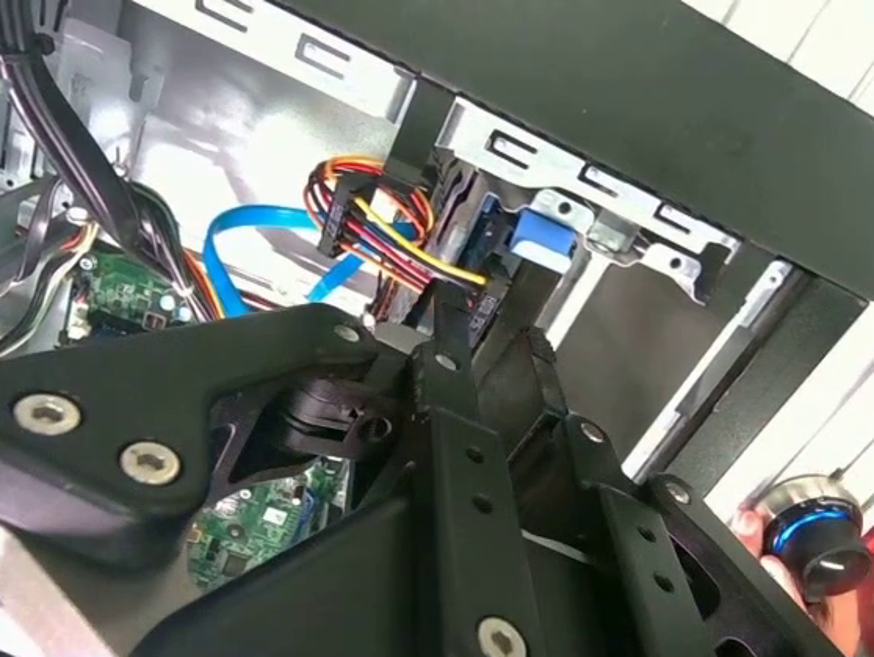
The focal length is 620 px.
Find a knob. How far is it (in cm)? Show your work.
Location: (815, 543)
Endpoints: (786, 480), (838, 594)
Span in pixels = sqrt((838 - 786)^2 + (594 - 480)^2) = 125 px
True span ≈ 7.7 cm
Distance from the camera = focal length * true span / span in pixels = 620 * 7.7 / 125 = 38.2 cm
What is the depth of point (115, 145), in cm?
24.6
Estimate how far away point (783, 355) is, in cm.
16.9
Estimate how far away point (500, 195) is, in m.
0.170
